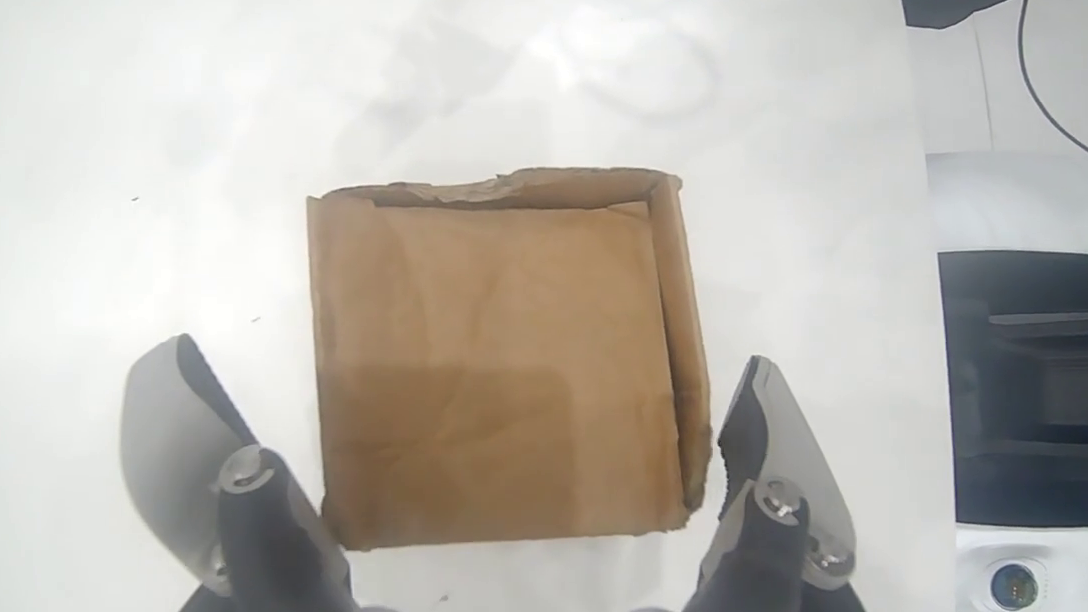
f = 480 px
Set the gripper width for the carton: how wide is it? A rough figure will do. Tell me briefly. Side to side, the width of the carton is about 86 mm.
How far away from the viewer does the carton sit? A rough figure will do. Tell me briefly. The carton lies at roughly 108 mm from the camera.
